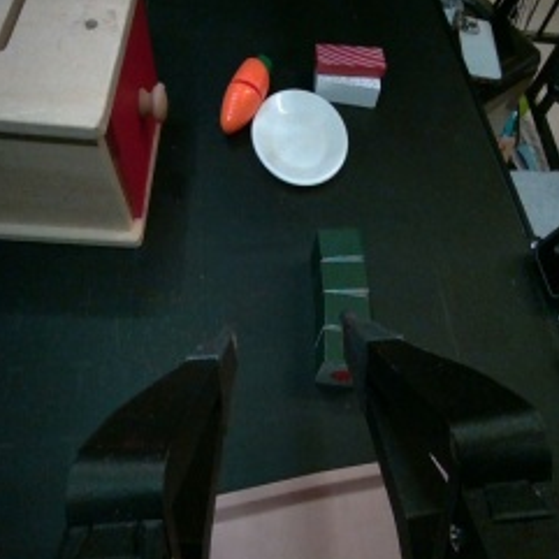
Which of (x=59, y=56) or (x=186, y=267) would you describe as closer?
(x=59, y=56)

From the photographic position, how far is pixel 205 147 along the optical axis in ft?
1.265

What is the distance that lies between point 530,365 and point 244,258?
0.271 metres

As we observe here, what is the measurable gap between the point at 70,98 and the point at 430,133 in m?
0.367

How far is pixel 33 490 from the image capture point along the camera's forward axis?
0.841ft

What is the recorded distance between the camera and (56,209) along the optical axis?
30.3cm

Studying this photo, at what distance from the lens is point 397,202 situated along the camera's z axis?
0.380 metres

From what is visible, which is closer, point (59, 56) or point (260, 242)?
point (59, 56)

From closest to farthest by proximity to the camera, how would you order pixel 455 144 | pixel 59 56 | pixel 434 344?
pixel 59 56 < pixel 434 344 < pixel 455 144

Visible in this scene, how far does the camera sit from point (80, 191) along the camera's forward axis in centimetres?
28.5

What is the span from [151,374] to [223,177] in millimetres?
164

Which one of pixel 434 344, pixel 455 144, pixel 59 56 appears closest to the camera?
pixel 59 56

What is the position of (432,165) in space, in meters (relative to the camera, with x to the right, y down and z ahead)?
(0.172, -0.096, 0.405)

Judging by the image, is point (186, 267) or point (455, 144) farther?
point (455, 144)

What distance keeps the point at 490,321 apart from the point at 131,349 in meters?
0.323

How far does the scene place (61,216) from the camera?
30.9cm

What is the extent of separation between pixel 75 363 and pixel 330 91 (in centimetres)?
34.4

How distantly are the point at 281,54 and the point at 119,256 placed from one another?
27.5 cm

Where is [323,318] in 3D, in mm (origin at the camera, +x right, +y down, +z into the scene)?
(34, 23, 282)

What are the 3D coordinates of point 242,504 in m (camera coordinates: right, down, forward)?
(-0.026, 0.120, 0.256)

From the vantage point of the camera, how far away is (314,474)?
10.87 inches

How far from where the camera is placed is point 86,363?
292 millimetres

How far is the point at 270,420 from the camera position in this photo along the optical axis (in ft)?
0.949
